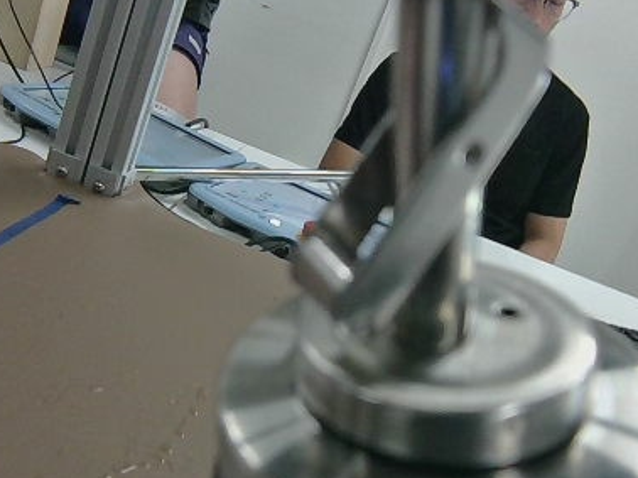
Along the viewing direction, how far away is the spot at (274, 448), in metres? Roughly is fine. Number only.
0.16
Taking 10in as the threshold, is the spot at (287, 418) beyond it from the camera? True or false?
False.
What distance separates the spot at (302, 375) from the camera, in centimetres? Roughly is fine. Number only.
16
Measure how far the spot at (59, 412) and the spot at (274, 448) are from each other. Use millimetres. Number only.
272
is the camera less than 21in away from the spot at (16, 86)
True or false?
False.
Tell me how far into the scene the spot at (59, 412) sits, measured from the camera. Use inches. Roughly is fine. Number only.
16
